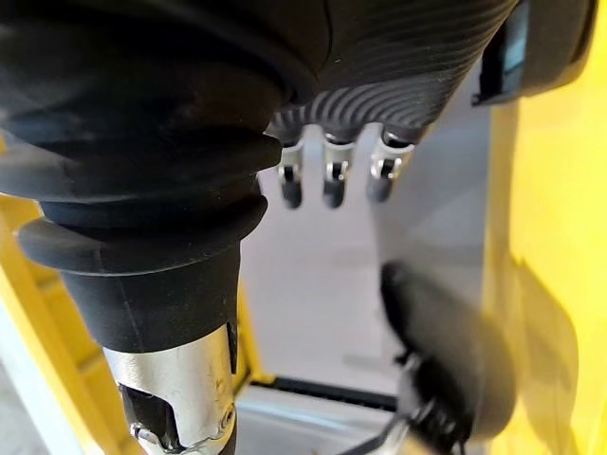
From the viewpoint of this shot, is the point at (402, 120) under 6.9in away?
yes
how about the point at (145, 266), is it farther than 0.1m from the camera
no
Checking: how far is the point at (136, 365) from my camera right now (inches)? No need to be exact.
about 3in
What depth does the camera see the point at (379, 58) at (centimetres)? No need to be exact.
about 7cm
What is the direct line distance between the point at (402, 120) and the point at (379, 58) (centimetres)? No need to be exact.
about 3cm
